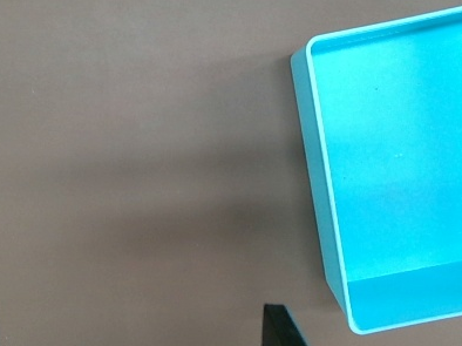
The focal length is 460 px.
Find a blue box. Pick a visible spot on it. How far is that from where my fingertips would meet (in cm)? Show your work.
Where the fingertips would meet: pixel (133, 316), depth ≈ 16.4 cm
Blue box: pixel (416, 107), depth ≈ 55.0 cm
Forward = object depth − fingertip depth = 55.0 − 16.4 = 38.6 cm
Right of the fingertips ≈ 32.0 cm
Down from the fingertips ≈ -11.3 cm
Total distance = √(forward² + right² + down²) = √(38.6² + 32.0² + (-11.3)²) = 51.4 cm
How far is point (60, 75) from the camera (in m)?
0.556
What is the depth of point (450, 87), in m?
0.547
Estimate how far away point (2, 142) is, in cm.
56.7
